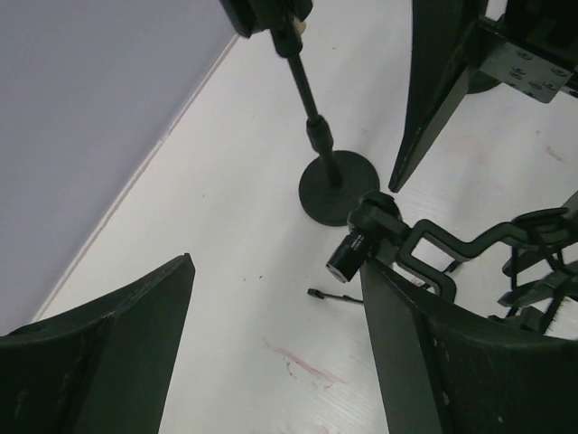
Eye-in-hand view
I'd like the distance from the camera to the surface at x=307, y=258.
Answer: Approximately 463 mm.
Is the surface at x=205, y=158 nearer to the camera than the surface at x=282, y=356, or the other way round?
Answer: The surface at x=282, y=356.
how far away is the surface at x=520, y=123 from the camera in this shot
Answer: Approximately 449 mm.
Find the distance between the surface at x=313, y=144 and the camera.
Answer: Approximately 375 mm.
Please report the distance between the lens and the surface at x=169, y=51.
Answer: Approximately 581 mm.
Distance between the surface at x=169, y=51 and the surface at x=282, y=356 please
Answer: Approximately 508 mm.
